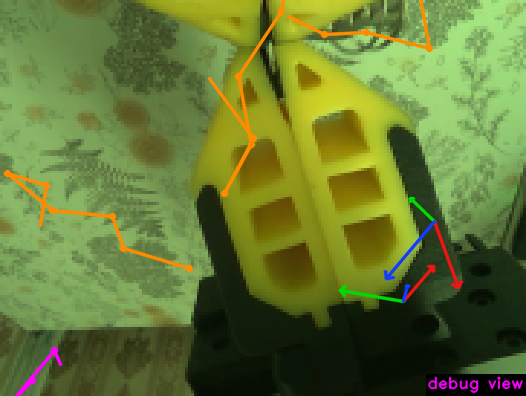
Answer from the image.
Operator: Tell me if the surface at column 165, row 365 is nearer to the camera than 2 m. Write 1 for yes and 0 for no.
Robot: 1
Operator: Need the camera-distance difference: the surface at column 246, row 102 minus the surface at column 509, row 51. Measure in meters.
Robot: -0.192 m
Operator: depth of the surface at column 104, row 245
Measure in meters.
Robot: 0.512 m
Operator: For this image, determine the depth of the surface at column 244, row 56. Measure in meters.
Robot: 0.096 m
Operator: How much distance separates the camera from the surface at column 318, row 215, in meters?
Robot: 0.096 m
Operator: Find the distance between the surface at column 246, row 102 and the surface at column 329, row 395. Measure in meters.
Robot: 0.070 m
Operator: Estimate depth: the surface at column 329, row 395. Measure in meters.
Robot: 0.102 m
